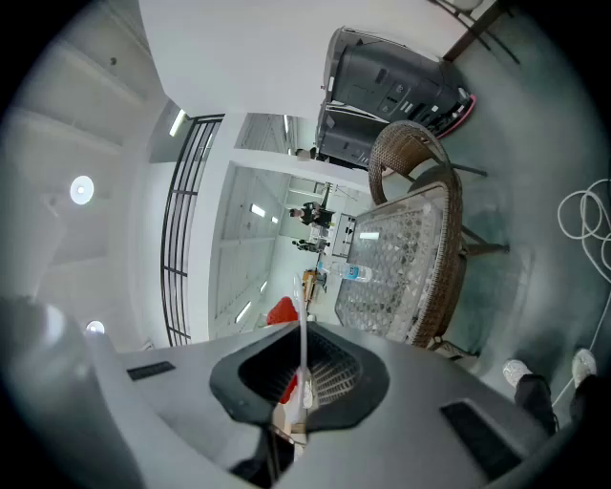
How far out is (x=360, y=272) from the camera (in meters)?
0.532

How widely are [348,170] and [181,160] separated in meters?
3.024

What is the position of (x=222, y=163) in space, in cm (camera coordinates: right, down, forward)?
(-126.8, -128.9, 184.0)

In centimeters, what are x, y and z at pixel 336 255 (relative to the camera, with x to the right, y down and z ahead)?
(45.5, 11.0, 212.2)

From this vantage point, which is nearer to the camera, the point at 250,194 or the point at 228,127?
the point at 228,127

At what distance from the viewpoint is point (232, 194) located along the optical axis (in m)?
2.595

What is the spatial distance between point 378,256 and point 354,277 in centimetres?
12.3

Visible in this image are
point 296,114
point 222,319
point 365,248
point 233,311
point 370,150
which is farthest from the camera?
point 233,311

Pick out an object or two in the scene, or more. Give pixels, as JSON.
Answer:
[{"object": "plate", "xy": [301, 310]}, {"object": "strawberry", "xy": [282, 312]}]

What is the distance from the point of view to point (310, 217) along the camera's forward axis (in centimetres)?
280.2

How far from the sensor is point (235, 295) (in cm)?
371.9

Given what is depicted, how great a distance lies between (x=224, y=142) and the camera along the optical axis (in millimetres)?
1799

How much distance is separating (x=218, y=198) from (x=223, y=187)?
0.612 feet

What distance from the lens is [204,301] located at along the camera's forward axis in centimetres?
201.9

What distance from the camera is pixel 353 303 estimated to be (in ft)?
2.044

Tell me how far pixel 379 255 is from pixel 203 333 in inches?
121.02

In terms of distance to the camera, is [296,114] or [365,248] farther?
[296,114]

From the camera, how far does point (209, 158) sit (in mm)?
1803
